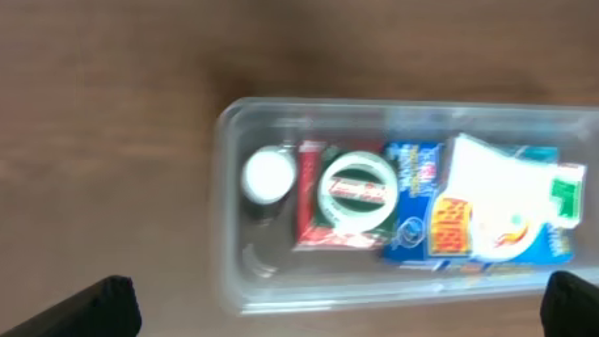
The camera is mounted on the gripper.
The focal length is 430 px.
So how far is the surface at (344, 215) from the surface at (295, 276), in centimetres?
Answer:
I get 8.2 centimetres.
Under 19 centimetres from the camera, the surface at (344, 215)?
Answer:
no
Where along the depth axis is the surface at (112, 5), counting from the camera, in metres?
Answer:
The depth is 0.387 metres.
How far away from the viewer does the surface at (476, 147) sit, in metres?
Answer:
Roughly 0.340 metres.
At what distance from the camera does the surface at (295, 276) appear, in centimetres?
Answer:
The surface at (295, 276) sits about 36.2 centimetres away.
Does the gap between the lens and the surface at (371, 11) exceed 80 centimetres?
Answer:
no
